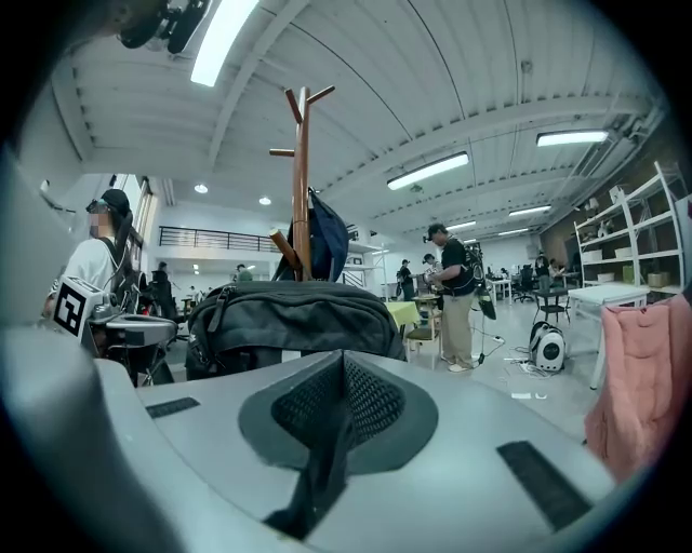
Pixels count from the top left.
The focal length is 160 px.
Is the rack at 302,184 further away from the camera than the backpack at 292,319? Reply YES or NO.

YES

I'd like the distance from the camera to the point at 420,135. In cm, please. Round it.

170cm

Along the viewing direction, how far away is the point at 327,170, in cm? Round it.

244cm

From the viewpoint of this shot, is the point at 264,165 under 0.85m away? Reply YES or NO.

NO

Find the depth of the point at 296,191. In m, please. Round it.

0.33m

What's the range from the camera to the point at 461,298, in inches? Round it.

57in

